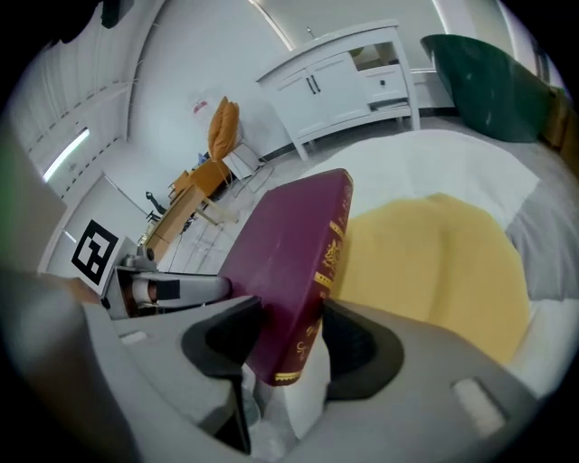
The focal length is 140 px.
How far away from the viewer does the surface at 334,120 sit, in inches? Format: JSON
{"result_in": 29.6}
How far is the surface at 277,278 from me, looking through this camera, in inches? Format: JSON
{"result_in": 4.1}
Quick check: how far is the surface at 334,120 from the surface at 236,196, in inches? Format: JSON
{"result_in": 47.6}
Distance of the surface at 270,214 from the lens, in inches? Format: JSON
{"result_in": 5.7}
